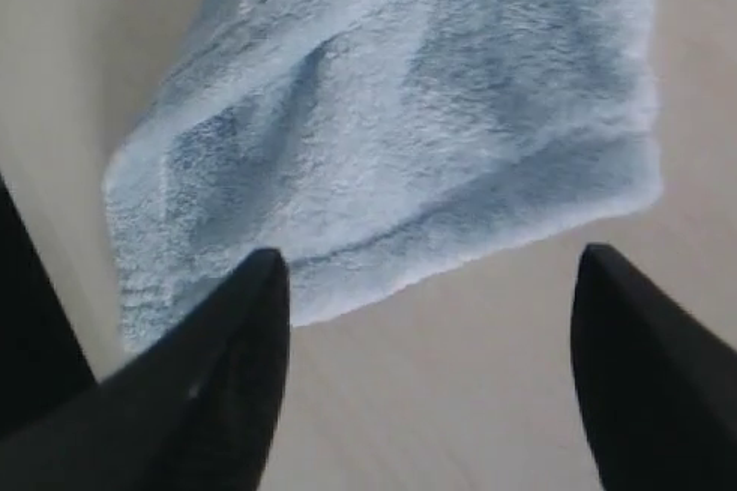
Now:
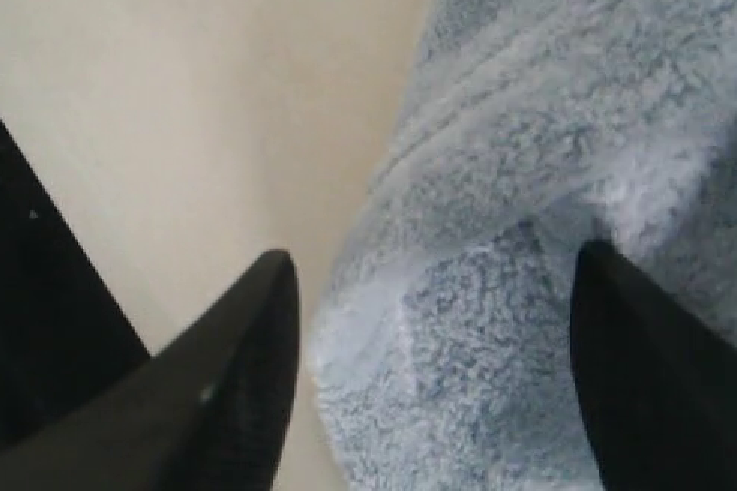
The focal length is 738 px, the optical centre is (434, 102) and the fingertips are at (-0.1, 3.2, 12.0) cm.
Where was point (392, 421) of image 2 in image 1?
[147, 227]
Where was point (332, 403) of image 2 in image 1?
[113, 212]
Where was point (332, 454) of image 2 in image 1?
[110, 242]
